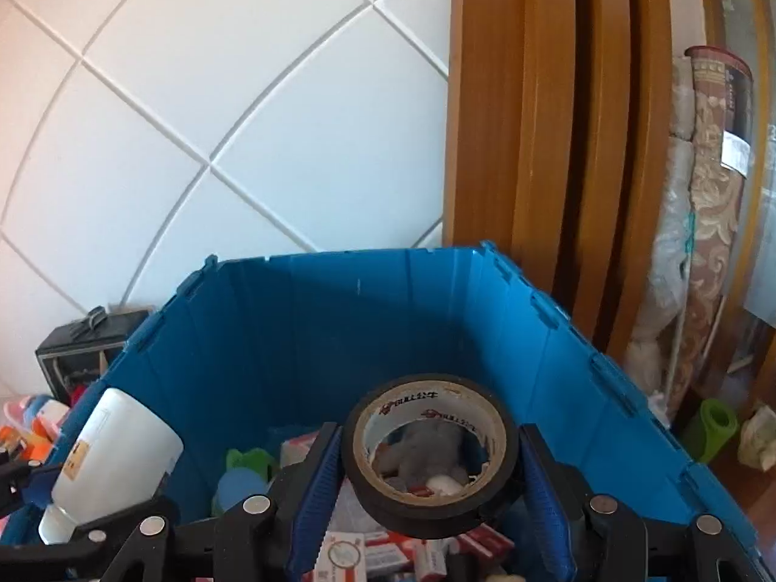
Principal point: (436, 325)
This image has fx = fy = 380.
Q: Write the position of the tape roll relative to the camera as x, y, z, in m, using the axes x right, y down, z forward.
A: -0.008, 0.023, 0.128
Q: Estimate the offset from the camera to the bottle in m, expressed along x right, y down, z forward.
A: -0.117, 0.045, 0.103
